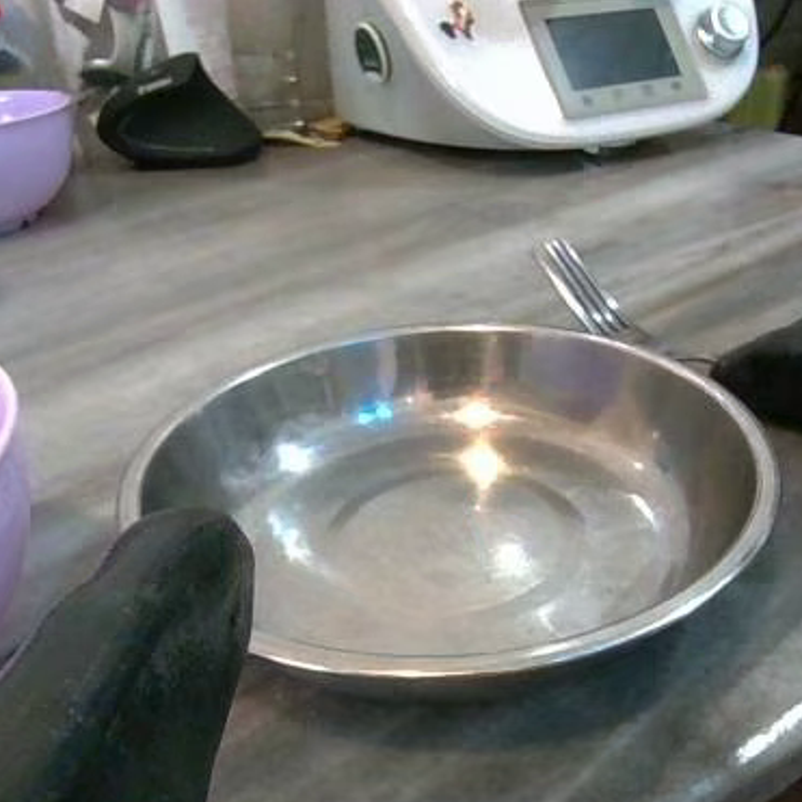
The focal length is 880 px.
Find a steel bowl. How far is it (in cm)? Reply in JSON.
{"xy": [474, 509], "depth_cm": 25.3}
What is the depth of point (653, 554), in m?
0.229
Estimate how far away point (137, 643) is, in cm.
7.0
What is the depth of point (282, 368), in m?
0.266
